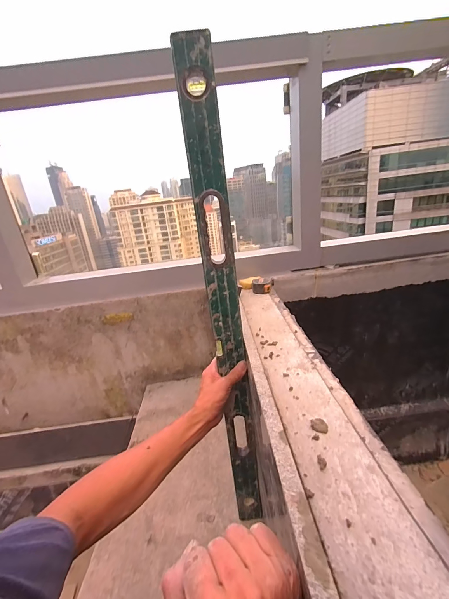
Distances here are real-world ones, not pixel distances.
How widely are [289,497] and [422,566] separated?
0.494 feet

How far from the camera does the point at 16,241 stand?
1.22 m

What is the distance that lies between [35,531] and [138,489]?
6.36 inches

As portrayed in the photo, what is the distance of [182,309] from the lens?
123.6cm

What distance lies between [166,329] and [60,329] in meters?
0.47

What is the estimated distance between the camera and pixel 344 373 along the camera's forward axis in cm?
142.4

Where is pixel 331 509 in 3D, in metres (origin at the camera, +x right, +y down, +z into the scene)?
(0.122, 0.241, 0.320)

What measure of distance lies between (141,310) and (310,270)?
2.514 feet

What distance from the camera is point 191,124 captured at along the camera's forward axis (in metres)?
0.42

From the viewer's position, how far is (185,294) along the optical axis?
1218mm

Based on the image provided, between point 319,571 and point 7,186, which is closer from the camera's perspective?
point 319,571

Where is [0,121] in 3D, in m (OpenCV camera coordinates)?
(-0.904, -0.720, 1.125)

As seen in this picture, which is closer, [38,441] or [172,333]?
[172,333]

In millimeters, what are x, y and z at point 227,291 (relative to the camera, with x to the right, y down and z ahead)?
(5, -14, 515)

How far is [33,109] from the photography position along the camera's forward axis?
4.048 feet

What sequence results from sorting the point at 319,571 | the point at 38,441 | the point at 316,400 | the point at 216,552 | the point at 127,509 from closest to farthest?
the point at 319,571 < the point at 216,552 < the point at 127,509 < the point at 316,400 < the point at 38,441

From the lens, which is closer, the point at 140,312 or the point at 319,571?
the point at 319,571

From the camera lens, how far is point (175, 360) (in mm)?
1339

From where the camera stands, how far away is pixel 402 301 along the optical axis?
52.31 inches

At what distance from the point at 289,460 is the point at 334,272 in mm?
1063

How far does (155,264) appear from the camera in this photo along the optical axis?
4.120 ft

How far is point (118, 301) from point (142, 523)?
0.79m

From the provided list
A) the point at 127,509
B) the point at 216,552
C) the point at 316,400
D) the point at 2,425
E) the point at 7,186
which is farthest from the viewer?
the point at 2,425
